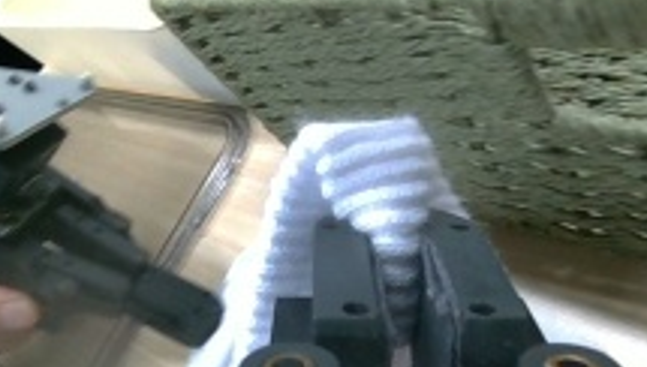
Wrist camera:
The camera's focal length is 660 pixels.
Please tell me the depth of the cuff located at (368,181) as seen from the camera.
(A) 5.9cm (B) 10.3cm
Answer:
B
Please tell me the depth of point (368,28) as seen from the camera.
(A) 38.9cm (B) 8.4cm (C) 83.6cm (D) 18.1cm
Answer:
D
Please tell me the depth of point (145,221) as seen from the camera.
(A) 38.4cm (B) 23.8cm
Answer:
A
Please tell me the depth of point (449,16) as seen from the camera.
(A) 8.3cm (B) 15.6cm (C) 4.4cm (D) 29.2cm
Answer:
B
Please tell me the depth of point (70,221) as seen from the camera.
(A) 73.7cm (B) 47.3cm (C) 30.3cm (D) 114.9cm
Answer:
C
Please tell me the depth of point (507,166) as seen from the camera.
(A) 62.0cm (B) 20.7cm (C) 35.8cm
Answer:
B
